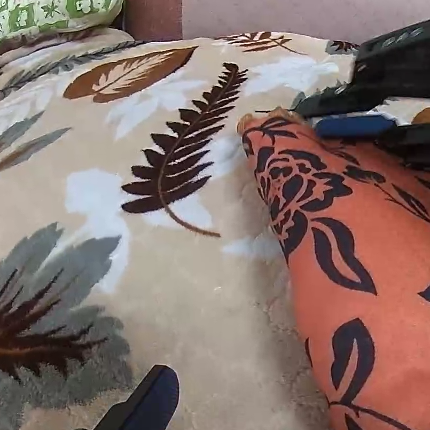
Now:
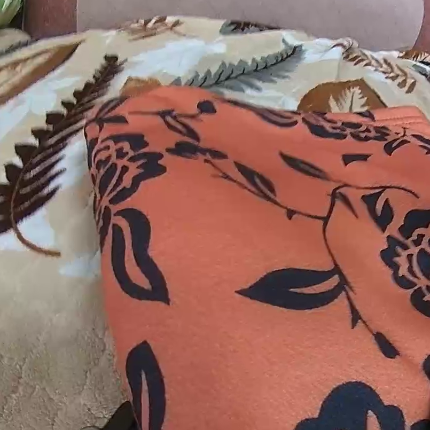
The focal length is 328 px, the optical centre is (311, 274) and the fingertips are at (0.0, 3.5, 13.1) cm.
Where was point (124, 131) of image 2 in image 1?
[298, 148]
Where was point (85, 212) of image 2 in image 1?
[241, 202]
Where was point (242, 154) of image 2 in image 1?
[394, 178]
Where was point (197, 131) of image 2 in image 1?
[351, 154]
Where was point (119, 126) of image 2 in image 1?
[290, 141]
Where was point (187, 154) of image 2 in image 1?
[360, 178]
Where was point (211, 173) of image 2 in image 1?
[383, 196]
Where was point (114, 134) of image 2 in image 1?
[290, 149]
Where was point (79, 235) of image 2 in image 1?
[237, 220]
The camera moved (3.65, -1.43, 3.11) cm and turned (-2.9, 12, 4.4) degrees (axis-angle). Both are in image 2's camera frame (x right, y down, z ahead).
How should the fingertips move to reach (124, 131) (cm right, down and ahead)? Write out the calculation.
Same point in image 1: (298, 148)
Lens distortion: too large to triangulate
Estimated depth ≈ 12.3 cm
Right of the camera ≈ -8.7 cm
Down from the camera ≈ -6.7 cm
From the fingertips = (right, down, depth) − fingertips = (-8.7, -6.7, 12.3) − (0.0, 3.5, 13.1) = (-8.7, -10.2, -0.8) cm
Is that point where the fingertips would close? no
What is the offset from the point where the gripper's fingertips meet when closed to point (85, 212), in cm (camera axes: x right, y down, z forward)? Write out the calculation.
Same point in image 1: (241, 202)
Lens distortion: too large to triangulate
Estimated depth ≈ 14.1 cm
Right of the camera ≈ -11.9 cm
Down from the camera ≈ -3.3 cm
From the fingertips = (right, down, depth) − fingertips = (-11.9, -3.3, 14.1) − (0.0, 3.5, 13.1) = (-11.9, -6.8, 1.0) cm
Is that point where the fingertips would close? no
